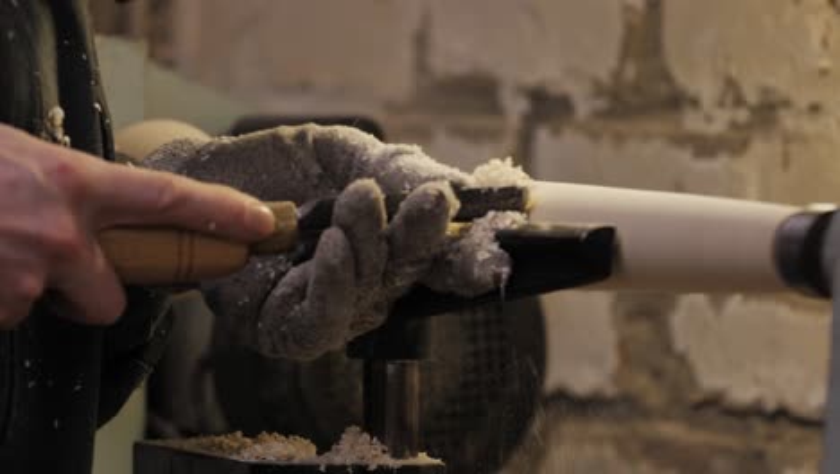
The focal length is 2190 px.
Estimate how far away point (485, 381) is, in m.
1.556
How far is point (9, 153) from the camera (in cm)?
99.1
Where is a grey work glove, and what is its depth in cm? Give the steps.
Position in the image: (343, 248)
Edge pixels: (149, 162), (483, 255)
Span in the image = sqrt((483 - 149)^2 + (255 - 162)^2) = 347 px
True span: about 18.0 cm
Distance = focal length * true span / span in the image = 2190 * 18.0 / 347 = 113.6 cm
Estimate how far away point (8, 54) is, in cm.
114.3
